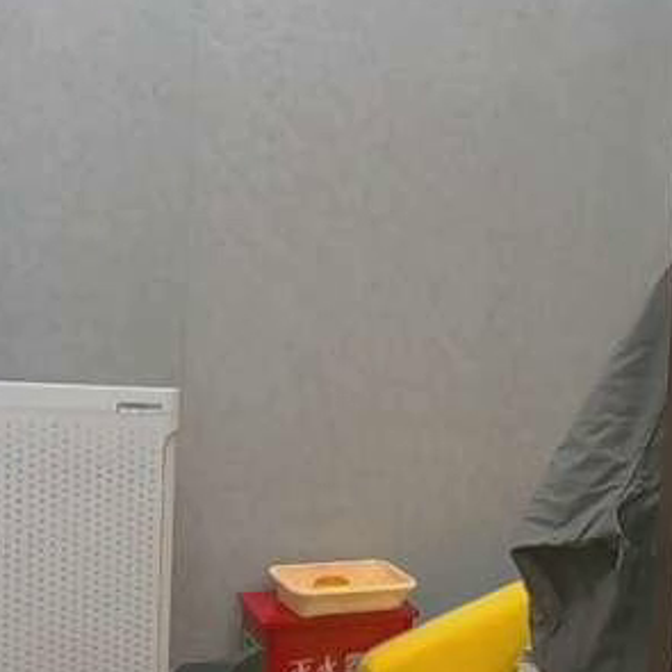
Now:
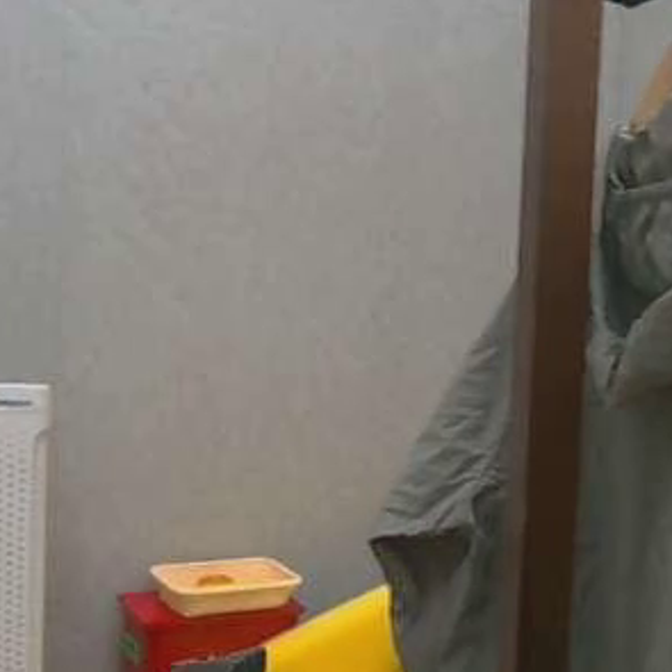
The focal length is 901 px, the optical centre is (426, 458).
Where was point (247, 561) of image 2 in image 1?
[363, 563]
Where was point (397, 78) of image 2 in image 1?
[515, 79]
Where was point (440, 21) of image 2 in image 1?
[559, 20]
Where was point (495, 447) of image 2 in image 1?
[640, 455]
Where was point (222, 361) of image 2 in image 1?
[340, 364]
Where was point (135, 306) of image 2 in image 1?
[258, 311]
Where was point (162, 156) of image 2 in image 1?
[285, 163]
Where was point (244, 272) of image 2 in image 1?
[363, 276]
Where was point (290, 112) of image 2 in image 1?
[409, 117]
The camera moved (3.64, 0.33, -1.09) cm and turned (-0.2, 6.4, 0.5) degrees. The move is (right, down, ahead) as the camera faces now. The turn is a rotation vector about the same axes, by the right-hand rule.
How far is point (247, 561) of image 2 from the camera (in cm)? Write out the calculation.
Same point in image 1: (363, 563)
Lens distortion: small
Corrected for the turn = (363, 563) rotated by (0.2, -6.4, -0.5) degrees = (262, 562)
Parallax in x = 262 − 247 = 15 px
Pixels from centre = 262 − 426 = -164 px
Depth = (focal length × move right − pixels from centre × move ahead) ÷ parallax = (901 × 3.64 − (-164) × (-1.09)) ÷ 15 = (3279.64 − 178.76) ÷ 15 = 3100.88 ÷ 15 = 206.7 cm
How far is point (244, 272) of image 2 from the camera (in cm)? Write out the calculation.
Same point in image 1: (363, 276)
Lens distortion: small
Corrected for the turn = (363, 276) rotated by (0.2, -6.4, -0.5) degrees = (259, 271)
Parallax in x = 259 − 244 = 15 px
Pixels from centre = 259 − 426 = -167 px
Depth = (focal length × move right − pixels from centre × move ahead) ÷ parallax = (901 × 3.64 − (-167) × (-1.09)) ÷ 15 = (3279.64 − 182.03) ÷ 15 = 3097.61 ÷ 15 = 206.5 cm
